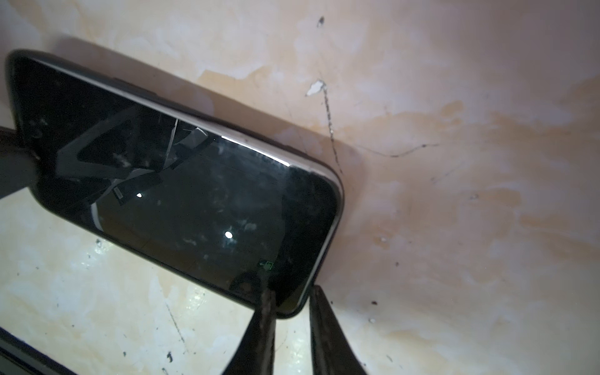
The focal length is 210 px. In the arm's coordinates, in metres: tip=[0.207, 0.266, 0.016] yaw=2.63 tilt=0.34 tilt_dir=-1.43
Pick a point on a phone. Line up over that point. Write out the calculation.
Phone: at (217, 202)
Going straight down, the gripper lands at: (288, 297)
Error right in the image ≈ -0.028 m
Error up in the image ≈ 0.043 m
Image right, in the arm's axes = (cos(yaw), sin(yaw)) = (cos(2.63), sin(2.63)) = (-0.872, 0.490)
Image up, in the arm's axes = (-sin(yaw), cos(yaw)) = (-0.490, -0.872)
Move = error right × image right + error up × image up = -0.028 × (-0.872, 0.490) + 0.043 × (-0.490, -0.872) = (0.003, -0.051) m
Target = tip + move = (0.207, 0.266) + (0.003, -0.051) = (0.210, 0.215) m
Length of the move = √(0.003² + (-0.051)²) = 0.051 m
Lined up to begin with (within 0.02 m)? 0.051 ≥ 0.02, so no
